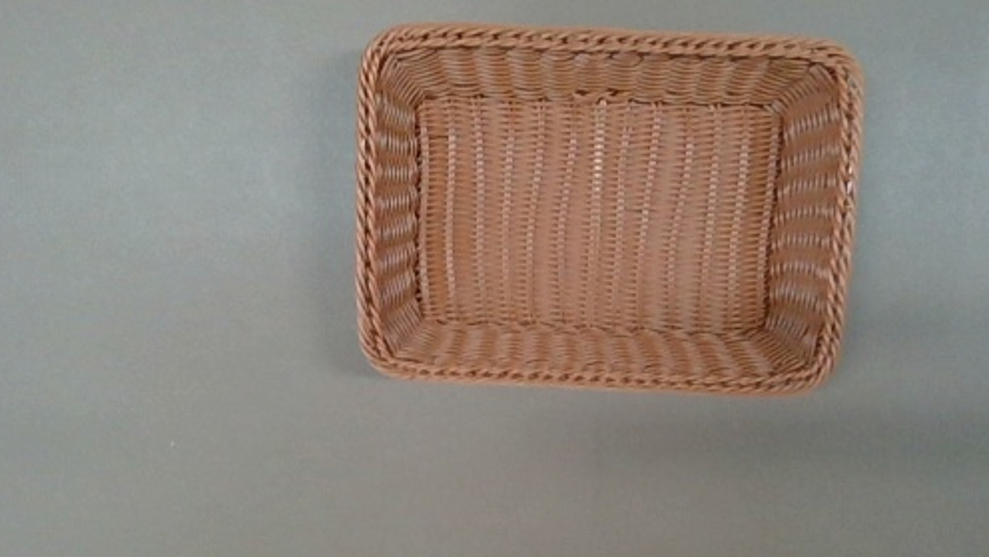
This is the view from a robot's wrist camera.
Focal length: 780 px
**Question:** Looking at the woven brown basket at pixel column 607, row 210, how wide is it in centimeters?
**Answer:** 34.0

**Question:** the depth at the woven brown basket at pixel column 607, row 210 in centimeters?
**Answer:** 59.4

